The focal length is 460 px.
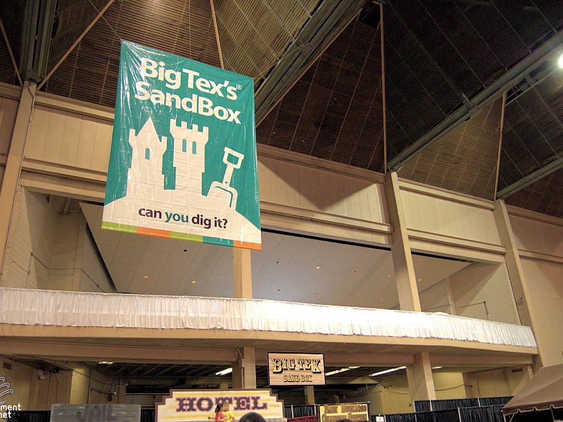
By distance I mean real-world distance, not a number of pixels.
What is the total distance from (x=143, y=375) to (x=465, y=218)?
20.9m

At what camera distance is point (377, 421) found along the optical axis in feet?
50.8

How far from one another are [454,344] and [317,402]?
66.0 feet

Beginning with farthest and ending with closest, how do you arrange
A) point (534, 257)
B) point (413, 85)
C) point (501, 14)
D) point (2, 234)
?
point (534, 257) → point (413, 85) → point (501, 14) → point (2, 234)

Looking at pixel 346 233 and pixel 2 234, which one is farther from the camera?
pixel 346 233

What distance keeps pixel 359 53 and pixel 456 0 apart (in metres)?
4.52

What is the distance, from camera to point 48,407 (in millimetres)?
18242

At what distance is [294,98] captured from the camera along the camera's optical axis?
2073 centimetres

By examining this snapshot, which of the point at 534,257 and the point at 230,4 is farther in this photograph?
the point at 534,257

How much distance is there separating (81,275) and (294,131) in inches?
442

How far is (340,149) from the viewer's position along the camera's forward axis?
22.9 m

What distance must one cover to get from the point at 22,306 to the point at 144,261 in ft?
29.4

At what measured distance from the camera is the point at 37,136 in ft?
55.5

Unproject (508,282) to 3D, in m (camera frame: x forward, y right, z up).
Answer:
(25.20, 12.67, -4.01)

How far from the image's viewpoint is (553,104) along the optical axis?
23168 millimetres

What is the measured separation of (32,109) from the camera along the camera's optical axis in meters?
16.9

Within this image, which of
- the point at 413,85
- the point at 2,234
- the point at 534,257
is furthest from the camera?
the point at 534,257

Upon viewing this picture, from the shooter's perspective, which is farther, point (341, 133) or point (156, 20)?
point (341, 133)

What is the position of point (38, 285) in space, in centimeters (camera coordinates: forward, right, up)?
(1733, -911, -280)

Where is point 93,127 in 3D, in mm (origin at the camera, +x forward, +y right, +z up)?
(17952, -7320, 3269)

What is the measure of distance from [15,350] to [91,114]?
8.94m

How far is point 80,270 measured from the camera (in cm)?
1883

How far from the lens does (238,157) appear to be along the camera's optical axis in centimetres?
1198
